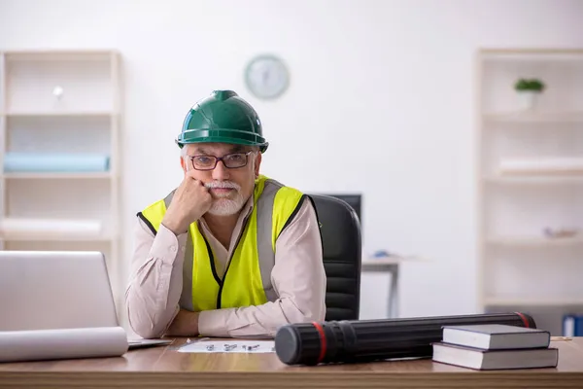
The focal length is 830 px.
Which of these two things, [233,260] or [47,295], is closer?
[47,295]

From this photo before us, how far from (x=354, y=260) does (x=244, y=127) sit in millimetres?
553

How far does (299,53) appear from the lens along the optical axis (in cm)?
551

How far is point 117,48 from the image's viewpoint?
5.54 m

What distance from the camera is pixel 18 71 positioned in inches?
217

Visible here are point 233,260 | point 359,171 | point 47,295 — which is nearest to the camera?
point 47,295

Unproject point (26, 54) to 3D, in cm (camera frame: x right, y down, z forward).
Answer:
(-171, -90, 534)

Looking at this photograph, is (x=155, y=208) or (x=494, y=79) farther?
(x=494, y=79)

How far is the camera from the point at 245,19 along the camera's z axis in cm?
552

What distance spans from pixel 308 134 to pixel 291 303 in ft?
11.7

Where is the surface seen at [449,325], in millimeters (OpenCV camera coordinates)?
(263, 218, 1381)

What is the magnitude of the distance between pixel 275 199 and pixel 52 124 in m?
3.71

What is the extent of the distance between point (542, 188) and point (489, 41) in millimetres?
1044

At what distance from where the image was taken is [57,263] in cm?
148

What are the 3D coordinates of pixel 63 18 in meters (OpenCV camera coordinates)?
(-1.53, -1.17, 5.55)

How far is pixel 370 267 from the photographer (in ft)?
14.9

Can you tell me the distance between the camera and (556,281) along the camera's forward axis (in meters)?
5.54

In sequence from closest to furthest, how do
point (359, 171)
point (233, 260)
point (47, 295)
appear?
point (47, 295)
point (233, 260)
point (359, 171)

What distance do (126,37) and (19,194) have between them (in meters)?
1.26

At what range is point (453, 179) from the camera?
5520 mm

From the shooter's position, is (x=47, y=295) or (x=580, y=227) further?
(x=580, y=227)

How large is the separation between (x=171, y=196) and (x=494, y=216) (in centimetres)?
373

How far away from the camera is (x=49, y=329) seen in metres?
1.44
